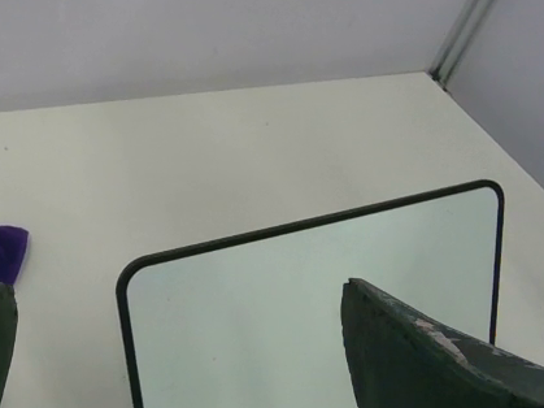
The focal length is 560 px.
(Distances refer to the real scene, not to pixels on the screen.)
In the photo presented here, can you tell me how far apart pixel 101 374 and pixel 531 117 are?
28.51 inches

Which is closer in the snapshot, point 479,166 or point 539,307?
point 539,307

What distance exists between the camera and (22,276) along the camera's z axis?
0.50 m

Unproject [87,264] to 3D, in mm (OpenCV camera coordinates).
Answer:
(-182, 59, 531)

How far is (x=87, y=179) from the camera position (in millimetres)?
609

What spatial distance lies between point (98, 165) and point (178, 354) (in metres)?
0.35

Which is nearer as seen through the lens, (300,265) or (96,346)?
(300,265)

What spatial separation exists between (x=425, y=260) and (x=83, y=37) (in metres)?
0.47

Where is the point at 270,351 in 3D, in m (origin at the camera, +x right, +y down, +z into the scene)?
(-0.002, 0.098, 0.372)

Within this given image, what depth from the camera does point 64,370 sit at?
17.72 inches

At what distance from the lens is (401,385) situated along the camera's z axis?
0.364 feet

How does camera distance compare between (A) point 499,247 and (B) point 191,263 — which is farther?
(A) point 499,247

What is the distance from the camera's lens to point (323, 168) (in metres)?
0.72

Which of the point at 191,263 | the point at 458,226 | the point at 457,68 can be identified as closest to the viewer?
the point at 191,263

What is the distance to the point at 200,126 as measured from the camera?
0.72 meters

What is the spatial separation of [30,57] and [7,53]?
28 millimetres

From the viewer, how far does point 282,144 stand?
0.74m

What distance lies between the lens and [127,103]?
71.9 centimetres

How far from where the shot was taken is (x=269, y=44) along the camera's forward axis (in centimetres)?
79.5

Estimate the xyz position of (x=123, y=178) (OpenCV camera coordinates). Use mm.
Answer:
(-170, -29, 625)

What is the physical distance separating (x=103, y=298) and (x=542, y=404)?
48.1 centimetres

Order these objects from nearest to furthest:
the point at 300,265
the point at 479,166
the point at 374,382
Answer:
the point at 374,382
the point at 300,265
the point at 479,166

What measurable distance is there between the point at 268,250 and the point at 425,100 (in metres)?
0.62
